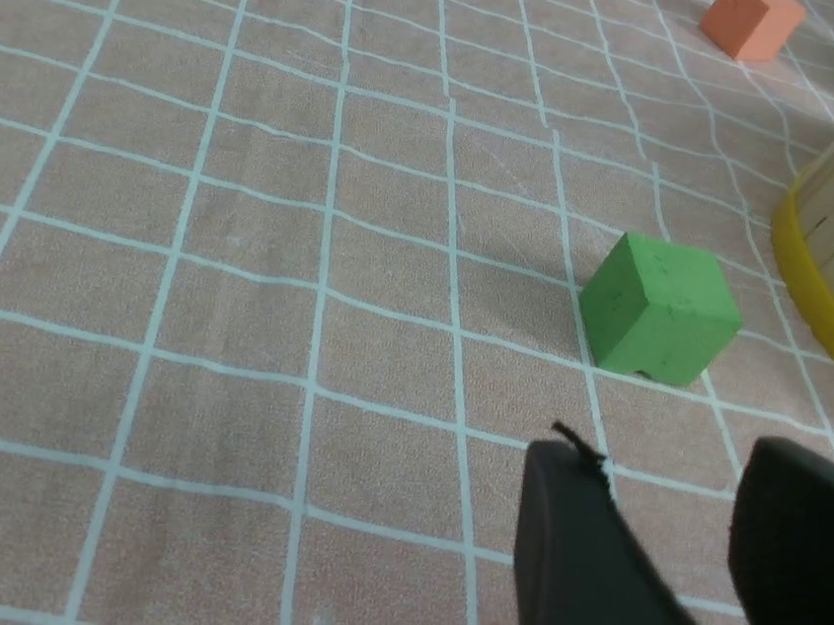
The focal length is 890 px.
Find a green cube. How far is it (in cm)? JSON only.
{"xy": [657, 309], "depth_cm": 27.5}
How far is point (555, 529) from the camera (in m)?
0.092
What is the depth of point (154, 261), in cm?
27.0
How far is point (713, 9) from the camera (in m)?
0.520
